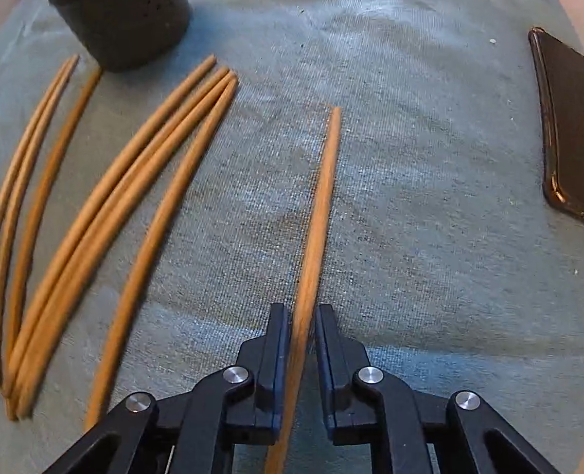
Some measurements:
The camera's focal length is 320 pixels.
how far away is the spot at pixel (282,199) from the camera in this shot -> 0.140 m
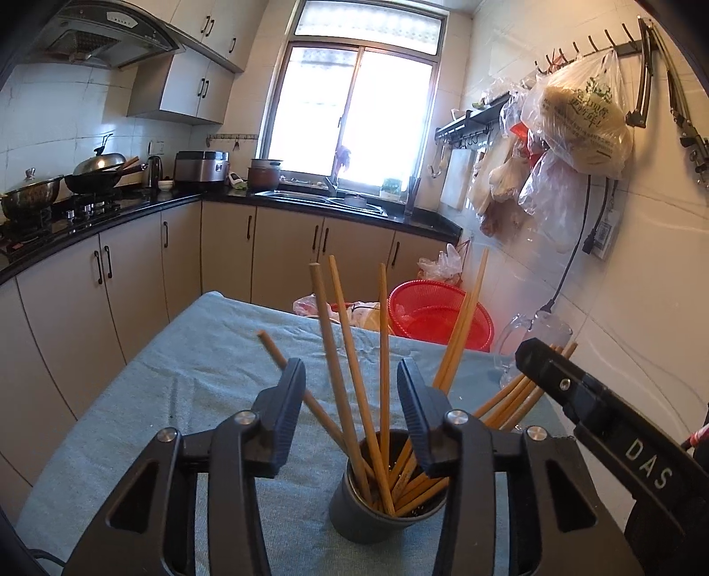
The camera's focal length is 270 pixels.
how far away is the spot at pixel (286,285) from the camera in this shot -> 1.495 m
